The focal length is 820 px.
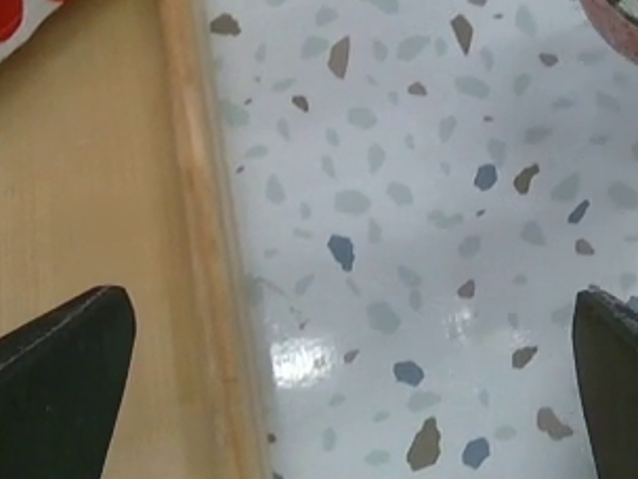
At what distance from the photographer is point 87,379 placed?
0.429 ft

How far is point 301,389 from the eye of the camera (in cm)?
43.2

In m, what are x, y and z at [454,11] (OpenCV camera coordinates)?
(0.081, -0.137, 0.477)

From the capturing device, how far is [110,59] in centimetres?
48.8

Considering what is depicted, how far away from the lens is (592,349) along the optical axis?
13.2 cm

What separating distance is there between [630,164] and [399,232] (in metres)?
0.134

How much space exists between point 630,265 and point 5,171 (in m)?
0.351

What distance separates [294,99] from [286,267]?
0.099 m

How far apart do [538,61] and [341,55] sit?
0.380ft

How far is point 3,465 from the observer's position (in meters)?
0.104

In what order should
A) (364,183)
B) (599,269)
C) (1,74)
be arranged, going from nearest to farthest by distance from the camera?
(599,269) < (364,183) < (1,74)

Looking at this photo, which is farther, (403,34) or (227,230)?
(403,34)

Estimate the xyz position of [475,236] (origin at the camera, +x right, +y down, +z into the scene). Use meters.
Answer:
(0.085, -0.002, 0.440)

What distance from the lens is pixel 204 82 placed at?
1.438 ft

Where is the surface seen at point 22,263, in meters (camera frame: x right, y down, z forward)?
(-0.160, 0.012, 0.463)

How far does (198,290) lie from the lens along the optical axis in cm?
40.1

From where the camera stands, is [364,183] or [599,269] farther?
[364,183]

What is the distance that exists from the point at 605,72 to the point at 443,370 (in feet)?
0.637

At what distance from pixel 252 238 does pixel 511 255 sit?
141 mm

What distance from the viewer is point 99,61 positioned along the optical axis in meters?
0.488

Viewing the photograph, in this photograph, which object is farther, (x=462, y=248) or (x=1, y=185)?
(x=1, y=185)

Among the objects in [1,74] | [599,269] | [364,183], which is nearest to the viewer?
[599,269]

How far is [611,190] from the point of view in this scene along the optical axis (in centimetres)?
43.7
